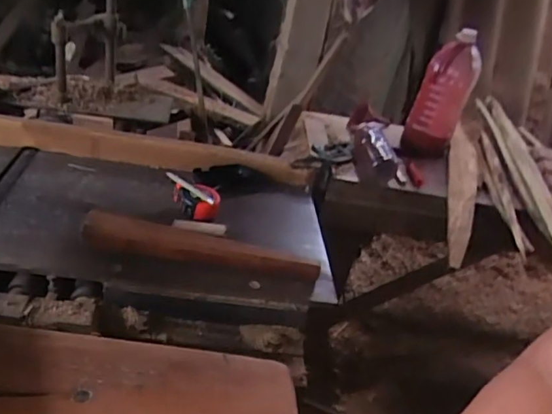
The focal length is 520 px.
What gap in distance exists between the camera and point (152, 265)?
0.73 meters

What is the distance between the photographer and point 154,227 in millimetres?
764

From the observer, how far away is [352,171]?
5.207 ft

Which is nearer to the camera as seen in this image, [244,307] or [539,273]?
[244,307]

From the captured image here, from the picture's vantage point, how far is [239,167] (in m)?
1.02

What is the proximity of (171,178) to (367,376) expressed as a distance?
1175mm

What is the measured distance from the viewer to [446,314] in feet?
7.15

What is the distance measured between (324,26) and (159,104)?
2.555 ft

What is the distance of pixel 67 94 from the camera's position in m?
1.41

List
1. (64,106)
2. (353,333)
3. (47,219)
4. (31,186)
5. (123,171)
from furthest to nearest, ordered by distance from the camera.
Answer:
1. (353,333)
2. (64,106)
3. (123,171)
4. (31,186)
5. (47,219)

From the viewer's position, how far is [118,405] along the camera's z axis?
440mm

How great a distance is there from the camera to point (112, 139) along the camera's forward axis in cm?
100.1

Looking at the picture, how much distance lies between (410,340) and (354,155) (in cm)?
75.6

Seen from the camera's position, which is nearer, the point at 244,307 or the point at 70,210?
the point at 244,307

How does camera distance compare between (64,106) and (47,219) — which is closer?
(47,219)

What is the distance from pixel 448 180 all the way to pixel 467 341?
77.3cm

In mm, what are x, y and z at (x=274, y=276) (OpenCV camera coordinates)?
(-5, 104, 761)

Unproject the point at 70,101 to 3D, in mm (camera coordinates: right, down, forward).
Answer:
(-561, -285, 1395)

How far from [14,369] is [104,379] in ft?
0.29

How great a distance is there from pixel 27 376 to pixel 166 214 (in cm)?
44.4

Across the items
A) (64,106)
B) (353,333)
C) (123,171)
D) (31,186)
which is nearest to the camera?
(31,186)

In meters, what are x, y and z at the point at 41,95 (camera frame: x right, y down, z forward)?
(-0.639, -0.302, 1.386)

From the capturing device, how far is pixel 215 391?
0.49 metres
